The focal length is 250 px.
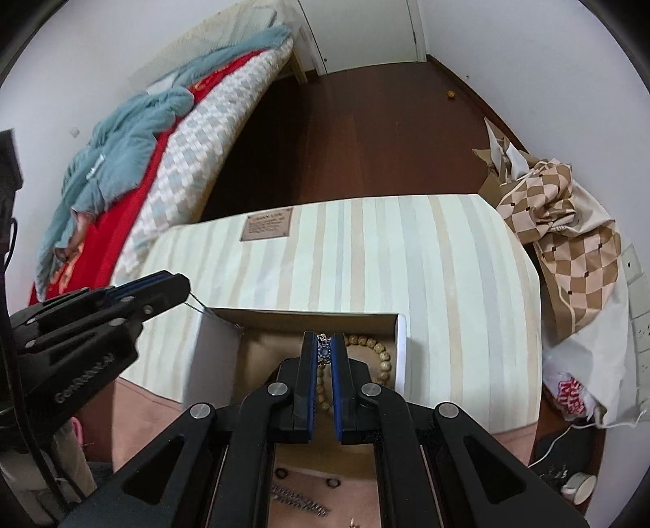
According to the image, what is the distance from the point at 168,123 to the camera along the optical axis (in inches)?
22.37

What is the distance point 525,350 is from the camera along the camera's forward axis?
0.580 ft

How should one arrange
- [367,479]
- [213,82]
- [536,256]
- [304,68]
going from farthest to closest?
[304,68] → [213,82] → [536,256] → [367,479]

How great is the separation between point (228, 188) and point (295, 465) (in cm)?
125.0

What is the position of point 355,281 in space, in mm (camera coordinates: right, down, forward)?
(34, 6, 262)

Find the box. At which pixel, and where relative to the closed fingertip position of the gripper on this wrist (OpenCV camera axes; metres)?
[211, 353], offset (-0.110, 0.039, 0.091)

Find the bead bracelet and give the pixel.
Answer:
(378, 358)

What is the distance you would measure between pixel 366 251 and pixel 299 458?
231 millimetres

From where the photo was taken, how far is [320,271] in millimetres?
279

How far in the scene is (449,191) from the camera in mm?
811

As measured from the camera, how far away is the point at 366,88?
1.311 meters

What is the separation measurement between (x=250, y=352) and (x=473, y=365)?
22.9 cm

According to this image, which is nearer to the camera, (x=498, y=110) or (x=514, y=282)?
(x=514, y=282)

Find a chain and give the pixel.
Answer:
[301,504]

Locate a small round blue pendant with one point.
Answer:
[324, 351]

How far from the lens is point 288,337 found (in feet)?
0.831

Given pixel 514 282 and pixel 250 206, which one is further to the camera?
pixel 250 206

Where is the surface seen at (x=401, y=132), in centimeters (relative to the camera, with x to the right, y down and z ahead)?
(37.3, -68.5, 101.3)

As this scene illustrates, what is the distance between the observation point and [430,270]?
0.792 ft

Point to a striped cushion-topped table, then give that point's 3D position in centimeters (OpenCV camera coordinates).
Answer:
[406,260], at (8.8, -1.7, 25.4)

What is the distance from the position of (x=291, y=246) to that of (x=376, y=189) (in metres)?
0.709

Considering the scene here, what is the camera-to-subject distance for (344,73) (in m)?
1.539

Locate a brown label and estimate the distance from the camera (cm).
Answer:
(266, 230), 32.8 cm
